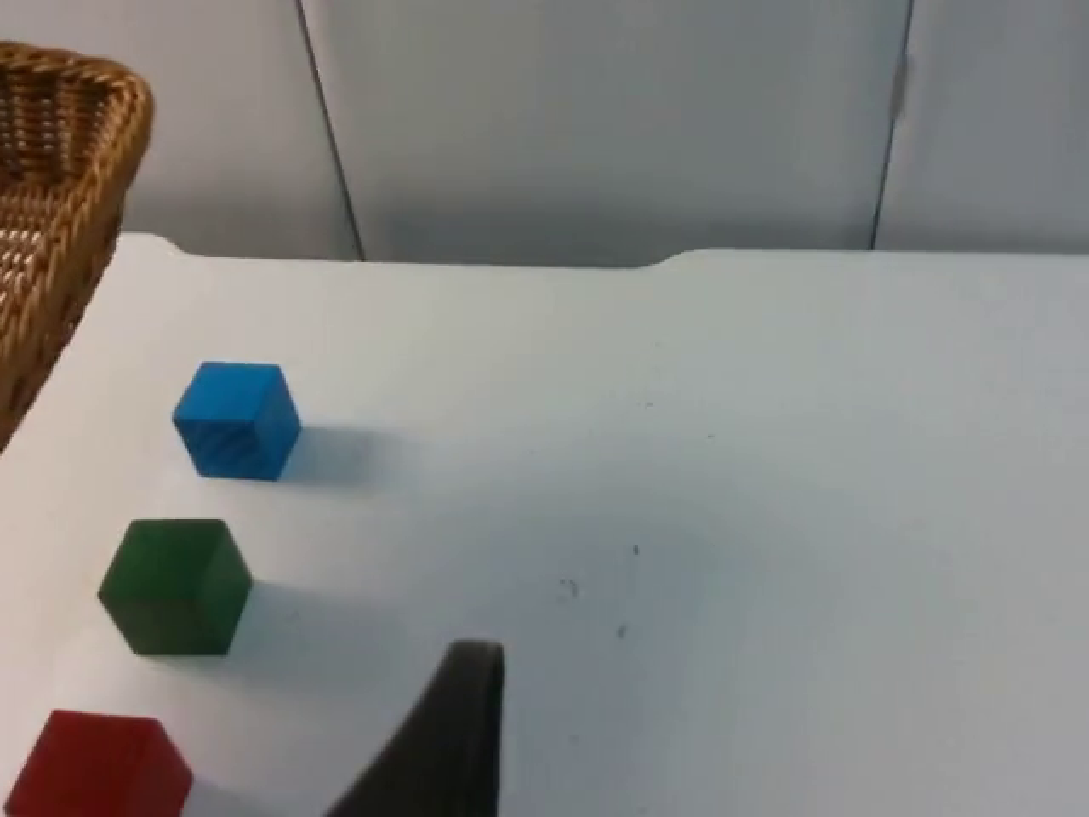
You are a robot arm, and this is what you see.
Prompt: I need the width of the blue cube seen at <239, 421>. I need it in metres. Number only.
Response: 0.077

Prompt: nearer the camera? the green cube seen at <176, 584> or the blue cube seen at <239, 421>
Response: green cube

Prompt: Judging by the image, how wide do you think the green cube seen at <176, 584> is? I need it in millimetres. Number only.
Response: 76

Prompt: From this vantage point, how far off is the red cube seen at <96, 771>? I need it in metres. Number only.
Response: 0.434

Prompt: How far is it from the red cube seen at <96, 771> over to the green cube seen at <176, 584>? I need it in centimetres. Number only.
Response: 9.8

